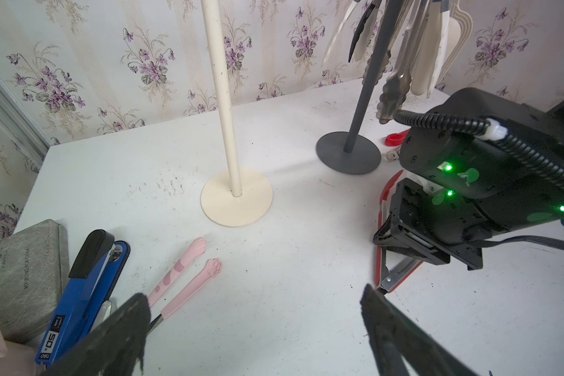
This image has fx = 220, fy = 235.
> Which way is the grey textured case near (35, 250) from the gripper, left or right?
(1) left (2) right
(1) left
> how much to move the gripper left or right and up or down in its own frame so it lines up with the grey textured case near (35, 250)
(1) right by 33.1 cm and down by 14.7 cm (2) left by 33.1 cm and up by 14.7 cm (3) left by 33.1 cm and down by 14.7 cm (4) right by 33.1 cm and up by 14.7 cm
(3) left by 33.1 cm and down by 14.7 cm
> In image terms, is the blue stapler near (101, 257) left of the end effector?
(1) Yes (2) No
(1) Yes
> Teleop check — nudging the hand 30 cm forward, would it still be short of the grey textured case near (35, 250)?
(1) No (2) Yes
(1) No
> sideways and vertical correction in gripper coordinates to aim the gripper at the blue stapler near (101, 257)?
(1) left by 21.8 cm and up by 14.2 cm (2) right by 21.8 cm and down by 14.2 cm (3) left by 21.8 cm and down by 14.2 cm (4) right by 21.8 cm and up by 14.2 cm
(3) left by 21.8 cm and down by 14.2 cm
